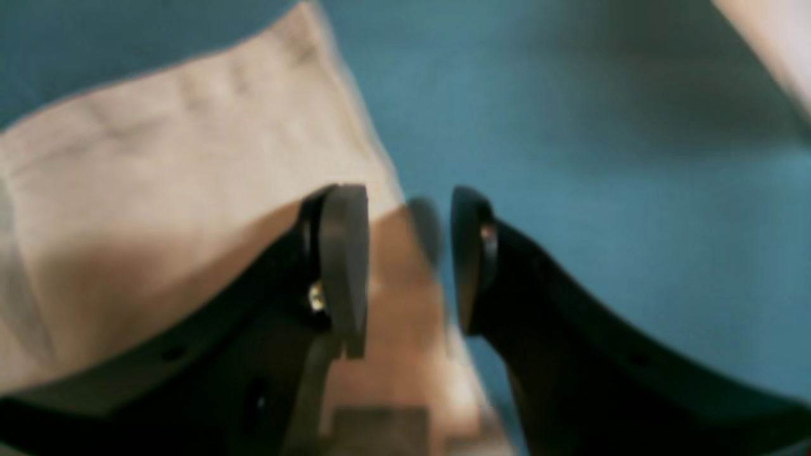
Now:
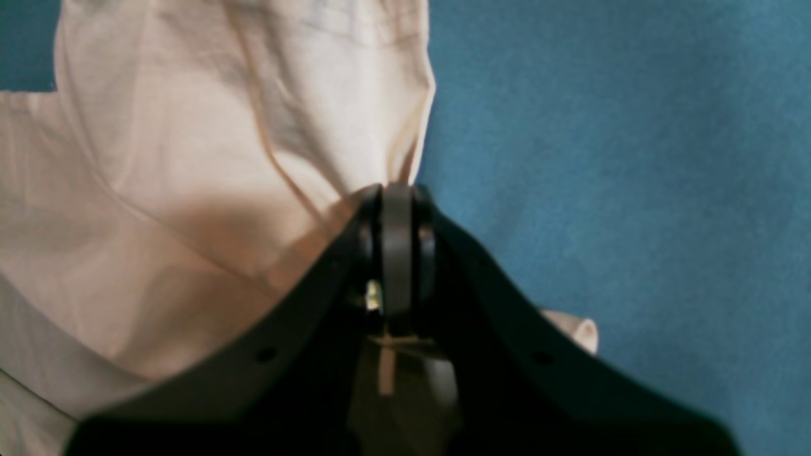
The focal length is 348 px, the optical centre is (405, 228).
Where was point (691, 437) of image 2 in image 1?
on the gripper
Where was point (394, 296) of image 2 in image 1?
moved
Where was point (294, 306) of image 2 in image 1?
on the gripper
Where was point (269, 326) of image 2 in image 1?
on the gripper
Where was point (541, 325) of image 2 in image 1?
on the gripper
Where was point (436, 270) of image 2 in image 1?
on the gripper
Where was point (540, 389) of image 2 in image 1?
on the gripper
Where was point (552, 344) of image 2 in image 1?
on the gripper
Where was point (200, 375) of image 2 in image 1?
on the gripper
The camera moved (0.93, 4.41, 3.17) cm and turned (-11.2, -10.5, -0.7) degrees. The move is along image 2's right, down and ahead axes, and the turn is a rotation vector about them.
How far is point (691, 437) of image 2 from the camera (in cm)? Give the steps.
Match in image 1: it moves with the camera, so can't triangulate
Estimated depth ≈ 4.0 cm
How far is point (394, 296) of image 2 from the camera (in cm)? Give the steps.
Match in image 1: it moved, so can't triangulate
Estimated depth ≈ 9.4 cm
